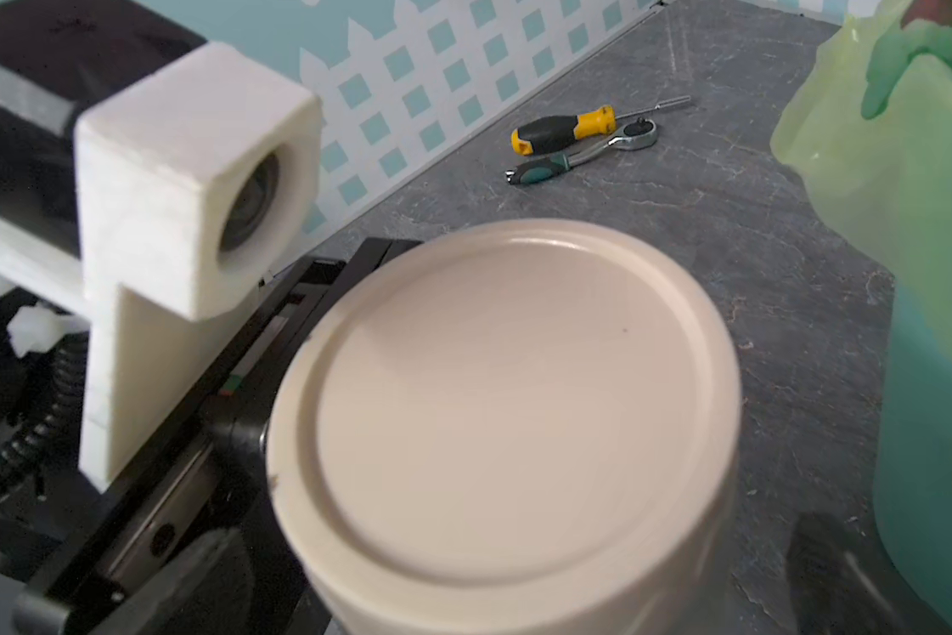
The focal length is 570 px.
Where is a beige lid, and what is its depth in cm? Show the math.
Position in the image: (504, 428)
Opposite edges: (314, 585), (725, 326)
Size in pixels = sqrt((725 - 314)^2 + (585 - 326)^2) = 486 px
Actual size ≈ 7.0 cm
Distance from the camera = focal length * actual size / size in pixels = 570 * 7.0 / 486 = 8.2 cm
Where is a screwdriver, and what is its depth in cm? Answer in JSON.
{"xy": [549, 133], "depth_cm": 58.7}
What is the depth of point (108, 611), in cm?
10.9
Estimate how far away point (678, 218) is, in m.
0.49
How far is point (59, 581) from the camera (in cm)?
10.3
